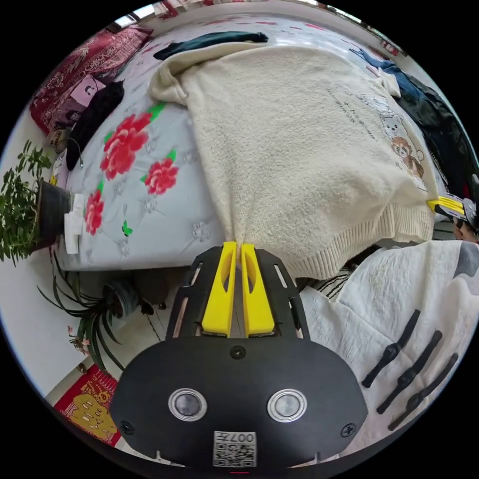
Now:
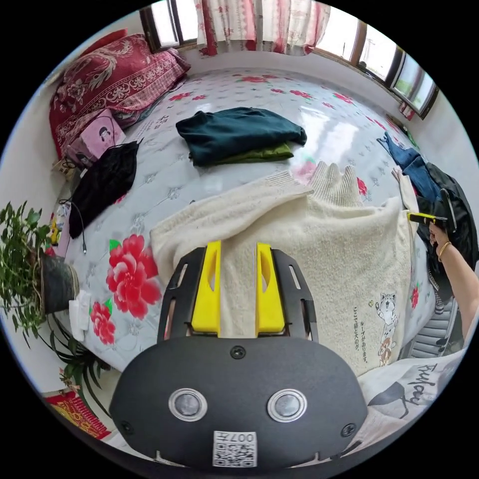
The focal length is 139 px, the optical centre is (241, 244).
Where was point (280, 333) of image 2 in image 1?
on the gripper
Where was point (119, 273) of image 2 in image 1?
[111, 150]
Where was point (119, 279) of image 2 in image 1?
[111, 154]
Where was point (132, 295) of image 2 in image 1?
[122, 156]
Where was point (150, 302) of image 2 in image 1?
[138, 148]
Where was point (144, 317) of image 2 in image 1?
[131, 166]
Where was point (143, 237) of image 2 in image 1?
[134, 114]
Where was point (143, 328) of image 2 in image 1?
[130, 177]
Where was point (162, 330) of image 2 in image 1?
on the gripper
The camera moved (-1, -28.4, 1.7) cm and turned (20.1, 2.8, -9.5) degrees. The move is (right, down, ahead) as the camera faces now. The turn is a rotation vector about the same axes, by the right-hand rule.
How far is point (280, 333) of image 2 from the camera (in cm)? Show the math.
Match in image 1: it moves with the camera, so can't triangulate
Depth by eye ≈ 6.1 cm
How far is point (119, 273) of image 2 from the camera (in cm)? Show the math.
Match in image 1: (111, 150)
Lens distortion: too large to triangulate
Depth by eye ≈ 26.2 cm
